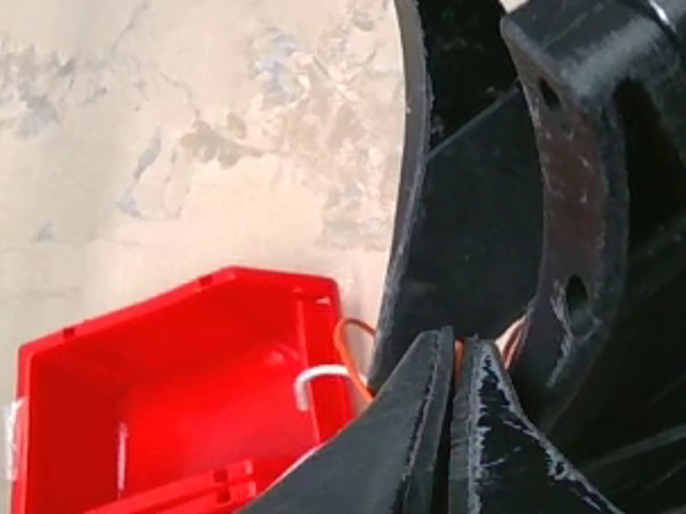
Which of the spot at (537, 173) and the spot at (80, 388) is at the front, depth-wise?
the spot at (537, 173)
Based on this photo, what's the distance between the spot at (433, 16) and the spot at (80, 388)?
45.3 centimetres
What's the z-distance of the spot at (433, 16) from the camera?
17.1 centimetres
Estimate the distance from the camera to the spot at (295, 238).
60.3 centimetres
